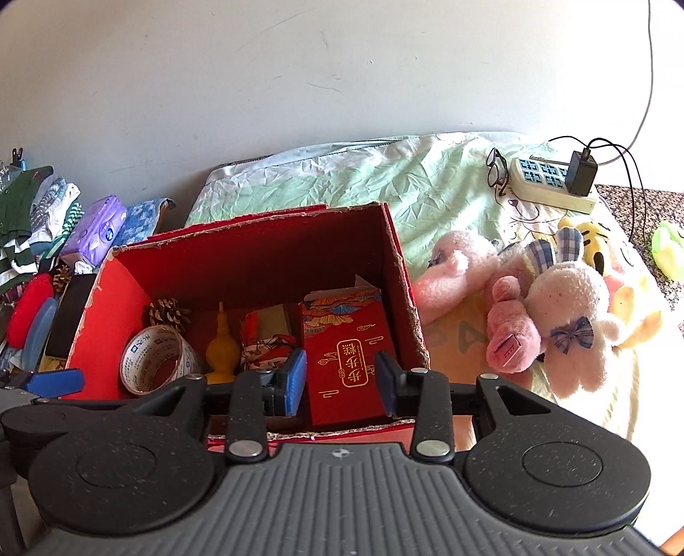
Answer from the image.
Give the depth of the yellow gourd at (222, 347) relative to the camera. Answer: approximately 30.3 cm
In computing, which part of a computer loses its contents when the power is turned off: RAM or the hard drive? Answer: RAM
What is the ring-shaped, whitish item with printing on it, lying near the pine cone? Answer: Tape
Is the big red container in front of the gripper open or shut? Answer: Open at the top
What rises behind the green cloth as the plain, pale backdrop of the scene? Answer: Wall
